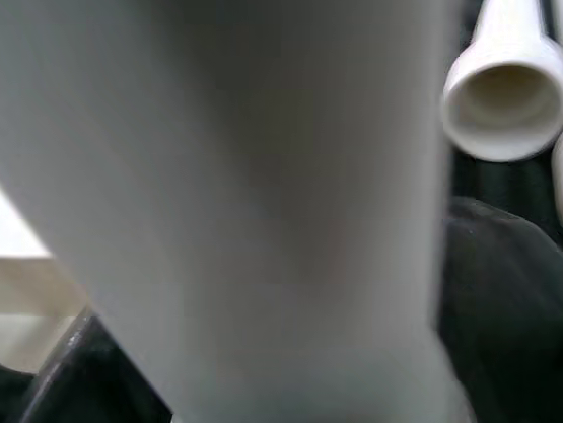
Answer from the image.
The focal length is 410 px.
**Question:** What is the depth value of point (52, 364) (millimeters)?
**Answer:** 63 mm

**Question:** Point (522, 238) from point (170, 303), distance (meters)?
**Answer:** 0.056 m

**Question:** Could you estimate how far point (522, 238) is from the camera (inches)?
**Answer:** 2.6 in

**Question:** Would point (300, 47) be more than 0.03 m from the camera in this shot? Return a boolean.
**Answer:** true

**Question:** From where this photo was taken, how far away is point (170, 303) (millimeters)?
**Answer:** 63 mm

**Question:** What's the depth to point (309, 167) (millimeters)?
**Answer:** 50 mm

